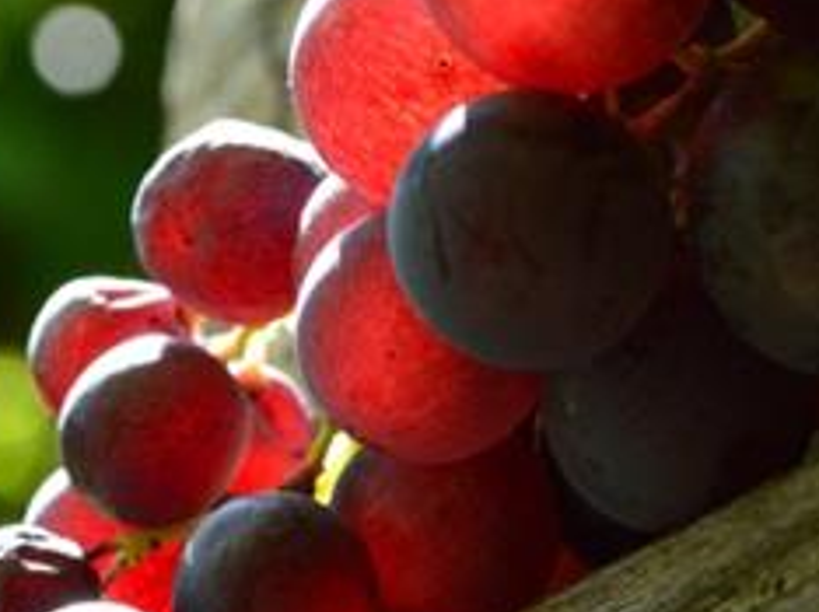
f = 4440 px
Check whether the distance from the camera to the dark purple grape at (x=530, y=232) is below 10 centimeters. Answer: no
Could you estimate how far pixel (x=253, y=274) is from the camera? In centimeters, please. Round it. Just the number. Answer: 33
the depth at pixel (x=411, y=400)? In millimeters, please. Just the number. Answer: 295
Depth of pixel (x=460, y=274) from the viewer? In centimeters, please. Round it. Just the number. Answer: 28
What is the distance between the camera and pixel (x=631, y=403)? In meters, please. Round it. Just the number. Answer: 0.29
